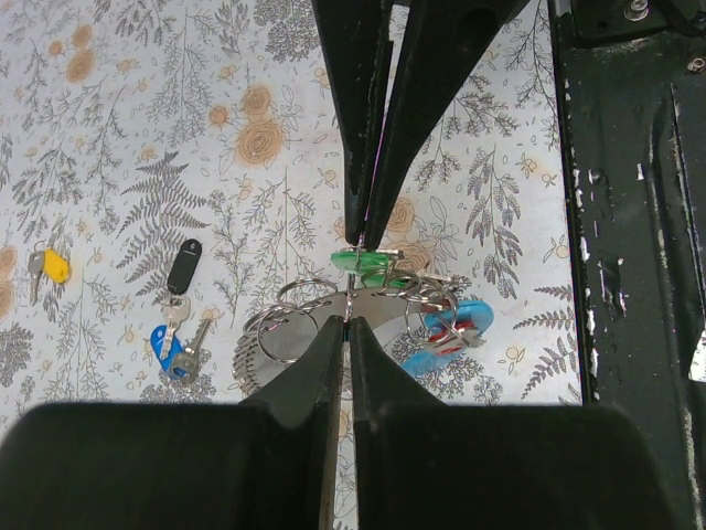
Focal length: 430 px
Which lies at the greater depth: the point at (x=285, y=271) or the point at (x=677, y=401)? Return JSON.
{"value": "point at (x=285, y=271)"}
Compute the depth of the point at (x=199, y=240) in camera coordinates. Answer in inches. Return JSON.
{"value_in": 14}
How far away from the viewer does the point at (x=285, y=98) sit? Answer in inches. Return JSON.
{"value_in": 14}
